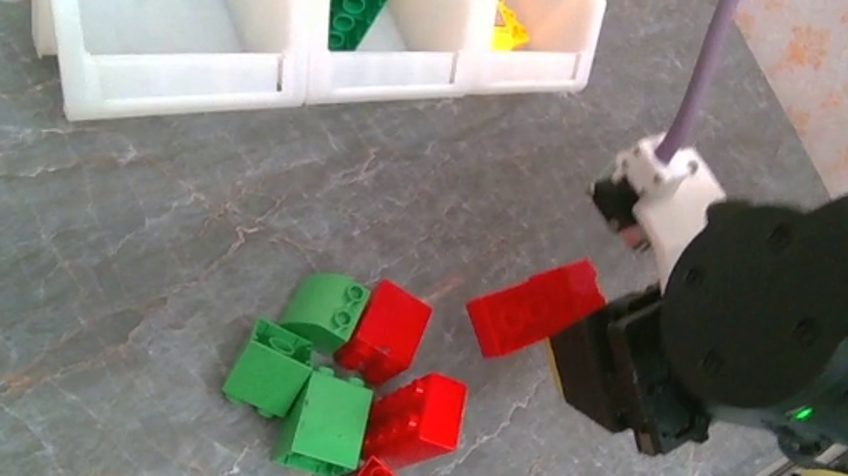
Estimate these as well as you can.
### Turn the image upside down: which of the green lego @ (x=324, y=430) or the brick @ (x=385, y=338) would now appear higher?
The green lego.

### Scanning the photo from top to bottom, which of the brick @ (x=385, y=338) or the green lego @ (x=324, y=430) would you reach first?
The brick.

